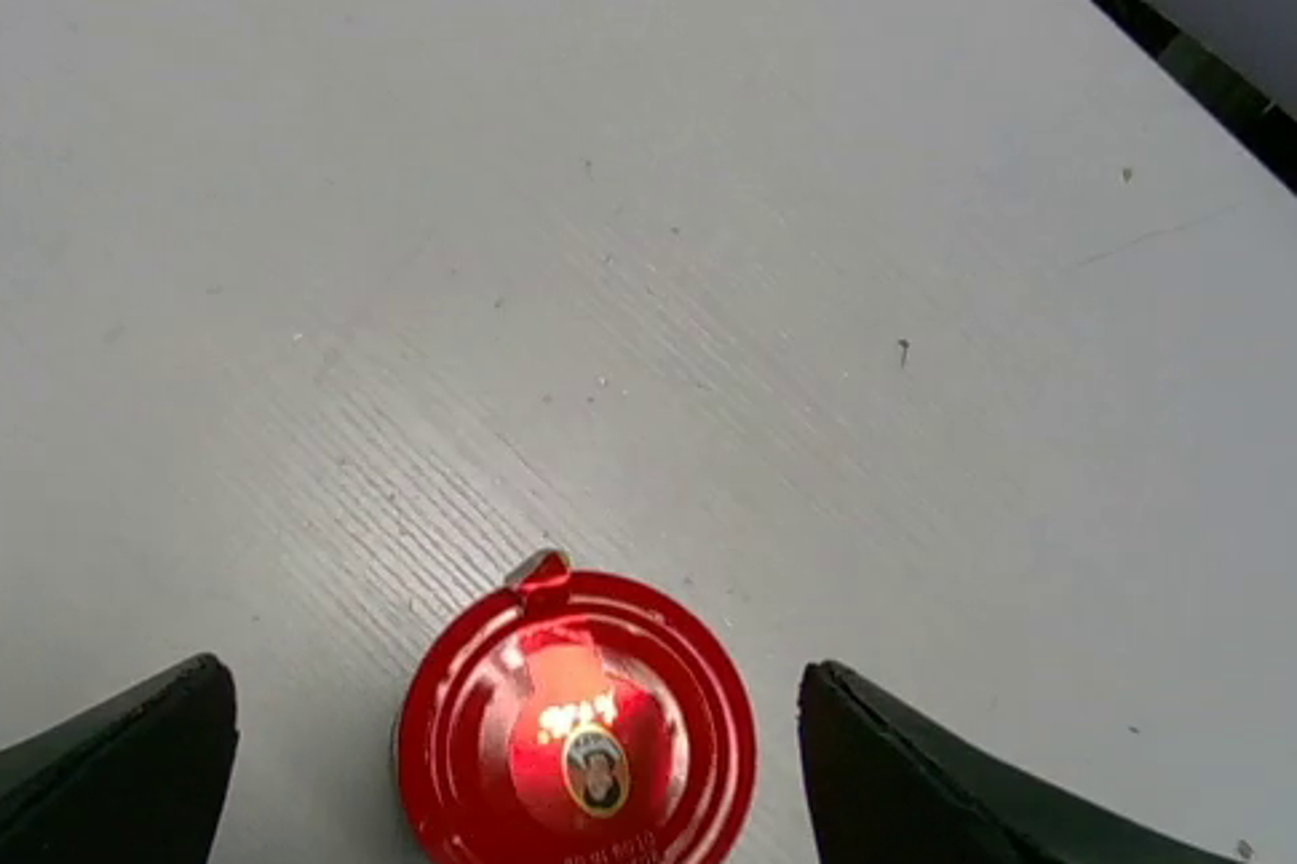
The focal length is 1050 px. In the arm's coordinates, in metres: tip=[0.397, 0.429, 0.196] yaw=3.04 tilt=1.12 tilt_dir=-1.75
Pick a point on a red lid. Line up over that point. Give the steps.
Red lid: pixel (573, 726)
Where the gripper would land: (490, 707)
Error right in the image ≈ 0.014 m
Error up in the image ≈ -0.003 m
Image right, in the arm's axes = (cos(yaw), sin(yaw)) = (cos(3.04), sin(3.04)) = (-0.995, 0.101)
Image up, in the arm's axes = (-sin(yaw), cos(yaw)) = (-0.101, -0.995)
Move = error right * image right + error up * image up = 0.014 * (-0.995, 0.101) + (-0.003) * (-0.101, -0.995) = (-0.014, 0.004) m
Target = tip + move = (0.397, 0.429) + (-0.014, 0.004) = (0.383, 0.433) m
Distance to move = sqrt((-0.014)^2 + 0.004^2) = 0.015 m
Lined up before moving (within 0.02 m)? 0.015 < 0.02, so yes
